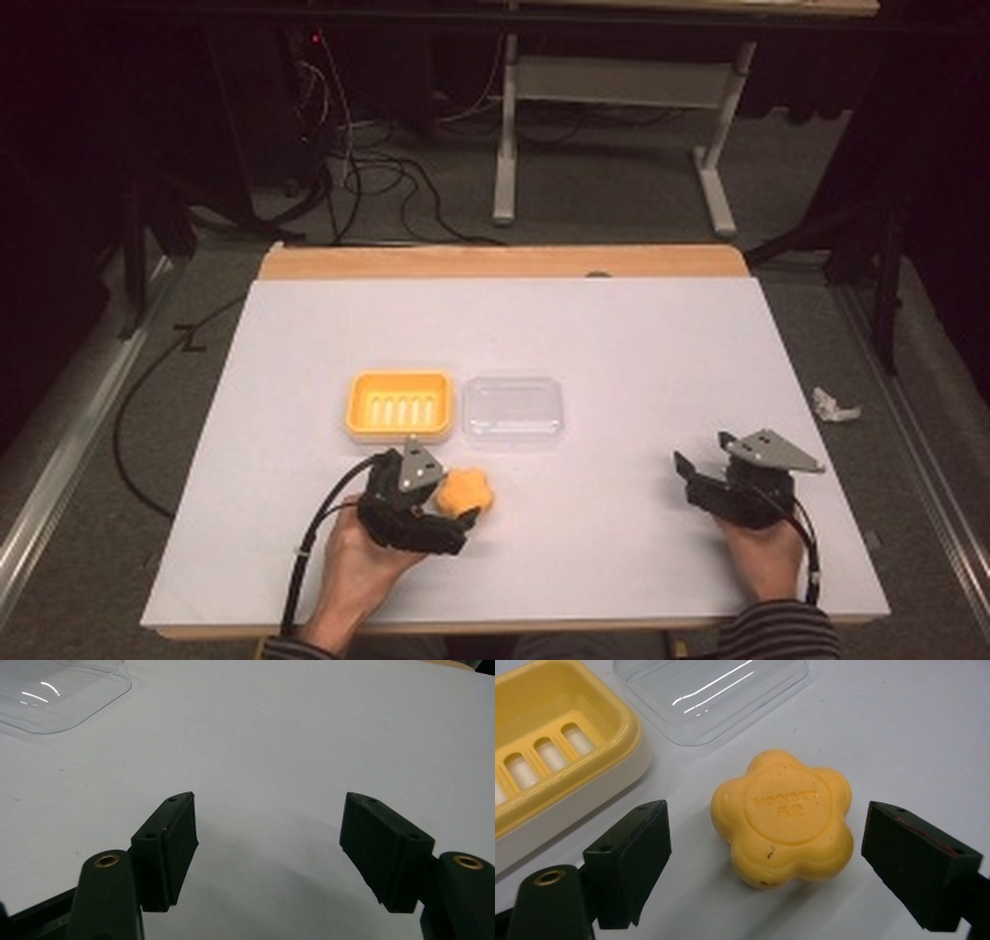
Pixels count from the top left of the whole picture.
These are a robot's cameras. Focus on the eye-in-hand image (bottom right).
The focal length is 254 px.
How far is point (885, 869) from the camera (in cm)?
8.3
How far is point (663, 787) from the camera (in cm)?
15.0
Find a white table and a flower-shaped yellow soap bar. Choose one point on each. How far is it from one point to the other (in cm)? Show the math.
White table: at (904, 730), depth ≈ 17.0 cm
Flower-shaped yellow soap bar: at (784, 827), depth ≈ 10.1 cm
Offset in the image plane ≈ 10.9 cm
Depth offset = 17.0 − 10.1 = 6.9 cm
Straight-line distance = √(offset in the image plane² + depth offset²) = √(10.9² + 6.9²) = 12.9 cm
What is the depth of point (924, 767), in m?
0.156
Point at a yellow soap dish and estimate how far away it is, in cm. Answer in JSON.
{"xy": [560, 742], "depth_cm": 15.5}
